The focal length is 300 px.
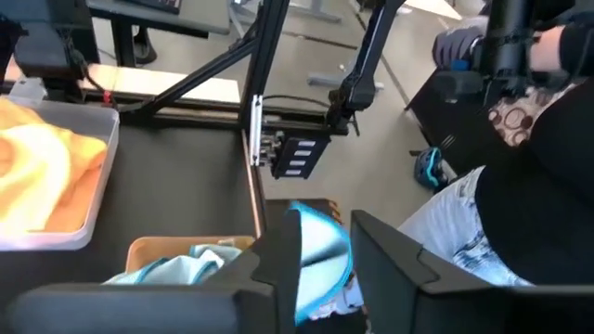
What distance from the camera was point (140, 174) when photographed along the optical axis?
570 millimetres

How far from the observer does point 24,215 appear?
0.38 meters

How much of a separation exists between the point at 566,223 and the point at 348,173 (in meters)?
1.56

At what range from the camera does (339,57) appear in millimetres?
2979

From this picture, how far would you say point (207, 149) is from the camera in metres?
0.66

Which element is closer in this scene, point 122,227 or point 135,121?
point 122,227

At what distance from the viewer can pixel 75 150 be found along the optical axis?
1.467 feet

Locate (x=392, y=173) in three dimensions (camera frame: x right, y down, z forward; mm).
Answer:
(678, 23, 2205)

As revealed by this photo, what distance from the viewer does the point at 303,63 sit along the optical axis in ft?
8.88

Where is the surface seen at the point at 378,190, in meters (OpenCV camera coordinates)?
(0.533, 0.141, 2.042)

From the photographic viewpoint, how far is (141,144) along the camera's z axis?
0.61m

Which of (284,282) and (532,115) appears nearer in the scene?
(284,282)

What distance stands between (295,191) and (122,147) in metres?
1.27

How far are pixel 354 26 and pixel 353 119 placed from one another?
10.519ft

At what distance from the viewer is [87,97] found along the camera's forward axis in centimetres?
61.7

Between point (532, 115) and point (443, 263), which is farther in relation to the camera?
point (532, 115)

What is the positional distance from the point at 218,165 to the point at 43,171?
29.2cm

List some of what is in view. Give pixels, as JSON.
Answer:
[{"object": "pale blue towel", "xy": [319, 236]}, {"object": "seated person", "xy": [528, 194]}]
